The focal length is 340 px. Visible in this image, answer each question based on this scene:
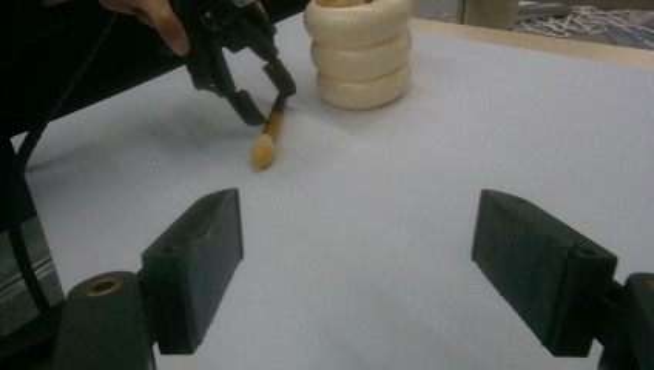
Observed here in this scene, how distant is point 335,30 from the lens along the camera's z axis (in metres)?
0.290

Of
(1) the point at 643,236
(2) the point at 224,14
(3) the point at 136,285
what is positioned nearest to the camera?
(3) the point at 136,285

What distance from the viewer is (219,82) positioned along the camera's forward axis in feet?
0.962

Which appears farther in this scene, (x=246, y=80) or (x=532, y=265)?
(x=246, y=80)

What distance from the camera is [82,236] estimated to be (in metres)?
0.270

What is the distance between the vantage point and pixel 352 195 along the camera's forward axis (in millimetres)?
258

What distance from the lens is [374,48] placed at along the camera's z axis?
11.77 inches

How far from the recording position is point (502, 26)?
5.644 feet

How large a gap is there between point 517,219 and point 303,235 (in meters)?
0.170

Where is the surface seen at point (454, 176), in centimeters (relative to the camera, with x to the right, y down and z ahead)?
(9.8, -0.7, 25.5)

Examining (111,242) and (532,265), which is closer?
(532,265)

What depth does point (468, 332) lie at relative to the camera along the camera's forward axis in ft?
0.562

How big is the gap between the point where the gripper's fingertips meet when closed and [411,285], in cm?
10.5

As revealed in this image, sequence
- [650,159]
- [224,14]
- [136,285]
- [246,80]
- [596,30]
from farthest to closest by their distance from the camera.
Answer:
[596,30] → [246,80] → [224,14] → [650,159] → [136,285]

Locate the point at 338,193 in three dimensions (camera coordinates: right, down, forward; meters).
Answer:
(0.010, 0.006, 0.261)

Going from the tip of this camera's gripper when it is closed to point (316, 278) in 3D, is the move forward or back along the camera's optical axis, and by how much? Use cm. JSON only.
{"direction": "forward", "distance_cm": 9.7}

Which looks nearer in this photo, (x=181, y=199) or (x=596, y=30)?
(x=181, y=199)

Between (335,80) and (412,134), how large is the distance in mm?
94

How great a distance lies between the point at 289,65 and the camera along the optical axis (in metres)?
0.449

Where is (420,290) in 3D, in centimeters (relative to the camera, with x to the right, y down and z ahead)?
(5.5, 6.0, 19.2)

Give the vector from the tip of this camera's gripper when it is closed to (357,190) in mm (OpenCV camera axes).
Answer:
(15, -5, 149)

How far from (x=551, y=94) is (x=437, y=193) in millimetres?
174

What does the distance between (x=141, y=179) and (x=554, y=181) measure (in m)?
0.345

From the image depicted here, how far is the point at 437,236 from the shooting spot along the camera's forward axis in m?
0.218

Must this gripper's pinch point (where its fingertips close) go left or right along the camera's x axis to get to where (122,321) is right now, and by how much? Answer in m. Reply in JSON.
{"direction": "left", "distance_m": 0.042}

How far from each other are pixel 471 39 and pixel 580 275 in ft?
1.612

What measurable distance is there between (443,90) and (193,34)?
24.5 centimetres
